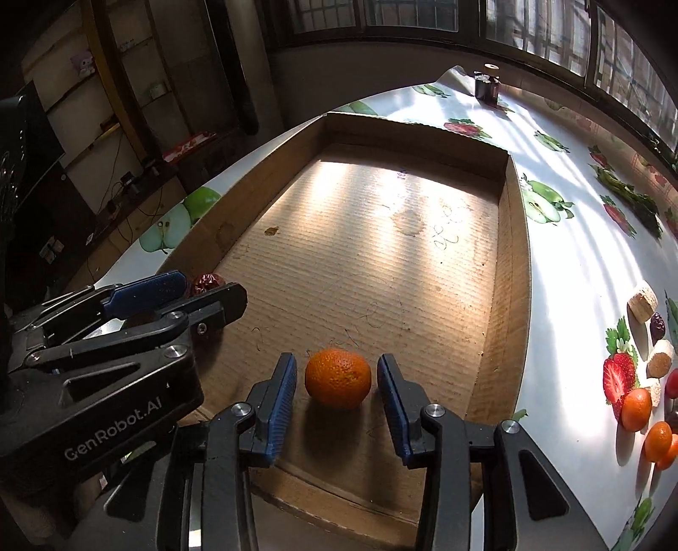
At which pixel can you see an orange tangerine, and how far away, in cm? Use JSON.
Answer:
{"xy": [338, 378], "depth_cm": 10.4}

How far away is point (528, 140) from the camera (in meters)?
0.278

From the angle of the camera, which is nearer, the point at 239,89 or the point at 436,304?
the point at 436,304

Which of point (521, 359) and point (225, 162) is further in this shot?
point (225, 162)

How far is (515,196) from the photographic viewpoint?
157mm

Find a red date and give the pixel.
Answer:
(658, 322)

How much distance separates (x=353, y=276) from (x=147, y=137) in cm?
188.0

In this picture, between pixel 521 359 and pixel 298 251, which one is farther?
pixel 298 251

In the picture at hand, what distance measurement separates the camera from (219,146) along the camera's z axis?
1.105 m

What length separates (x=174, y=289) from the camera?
12.9cm

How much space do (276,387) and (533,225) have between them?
242mm

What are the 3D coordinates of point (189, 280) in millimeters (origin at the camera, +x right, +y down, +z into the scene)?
(-104, -9, 165)

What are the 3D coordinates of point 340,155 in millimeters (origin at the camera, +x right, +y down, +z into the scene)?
(6, -144, 246)

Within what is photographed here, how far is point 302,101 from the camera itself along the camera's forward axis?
147.6 cm

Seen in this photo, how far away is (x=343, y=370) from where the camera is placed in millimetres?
105

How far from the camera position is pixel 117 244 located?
111.1cm

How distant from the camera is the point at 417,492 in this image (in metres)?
0.096

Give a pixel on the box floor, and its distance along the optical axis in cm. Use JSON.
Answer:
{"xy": [452, 261], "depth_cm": 16.3}

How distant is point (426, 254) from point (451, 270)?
0.020 meters

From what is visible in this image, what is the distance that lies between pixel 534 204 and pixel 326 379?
258mm
